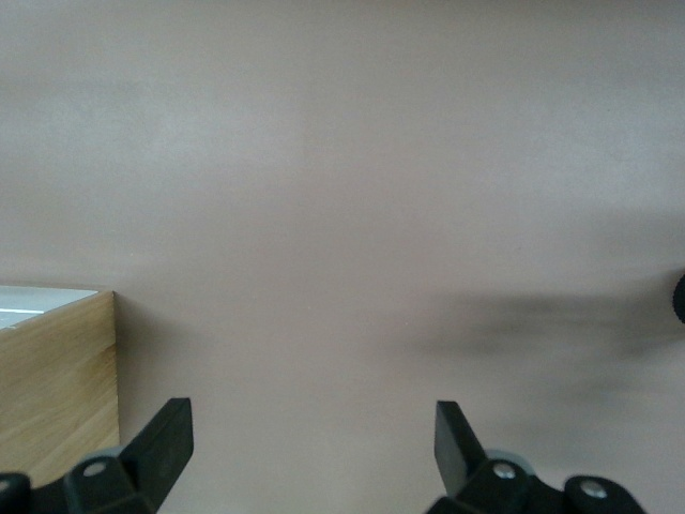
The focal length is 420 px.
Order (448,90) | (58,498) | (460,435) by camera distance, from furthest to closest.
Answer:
(448,90) > (460,435) > (58,498)

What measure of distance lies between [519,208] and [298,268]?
0.287 m

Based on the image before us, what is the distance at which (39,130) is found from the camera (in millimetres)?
529

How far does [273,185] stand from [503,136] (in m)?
0.287

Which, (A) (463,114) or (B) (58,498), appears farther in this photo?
(A) (463,114)

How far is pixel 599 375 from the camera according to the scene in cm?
54.0

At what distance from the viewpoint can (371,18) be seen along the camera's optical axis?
48.3 cm

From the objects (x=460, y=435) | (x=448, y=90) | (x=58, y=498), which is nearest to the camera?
(x=58, y=498)

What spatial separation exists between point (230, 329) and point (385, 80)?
0.371 m

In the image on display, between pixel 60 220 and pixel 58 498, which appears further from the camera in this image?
pixel 60 220

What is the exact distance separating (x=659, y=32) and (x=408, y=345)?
0.474m

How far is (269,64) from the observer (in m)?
0.497

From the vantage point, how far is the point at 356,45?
1.602 feet

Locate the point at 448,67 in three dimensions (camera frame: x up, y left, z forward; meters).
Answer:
(0.226, -0.123, 0.488)

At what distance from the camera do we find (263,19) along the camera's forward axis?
1.605 ft

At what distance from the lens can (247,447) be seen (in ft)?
1.893

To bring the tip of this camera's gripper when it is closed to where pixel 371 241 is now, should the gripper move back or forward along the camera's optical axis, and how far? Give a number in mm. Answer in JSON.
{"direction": "forward", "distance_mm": 360}

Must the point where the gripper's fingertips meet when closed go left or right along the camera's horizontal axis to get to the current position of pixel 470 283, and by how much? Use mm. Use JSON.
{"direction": "right", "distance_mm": 170}

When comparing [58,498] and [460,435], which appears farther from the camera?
[460,435]

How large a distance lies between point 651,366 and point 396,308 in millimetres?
342

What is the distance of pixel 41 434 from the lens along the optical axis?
43.4cm

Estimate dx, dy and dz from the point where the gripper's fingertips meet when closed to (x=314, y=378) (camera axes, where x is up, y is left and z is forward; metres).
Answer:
(-0.101, 0.031, 0.393)

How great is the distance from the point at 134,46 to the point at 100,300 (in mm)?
319

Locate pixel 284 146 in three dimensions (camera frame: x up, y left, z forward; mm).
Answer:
(139, 76, 511)

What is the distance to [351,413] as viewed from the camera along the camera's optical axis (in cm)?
56.2

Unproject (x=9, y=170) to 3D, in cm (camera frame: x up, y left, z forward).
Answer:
(11.6, 44.3, 54.0)

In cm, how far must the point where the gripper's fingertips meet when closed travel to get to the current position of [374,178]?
38.5
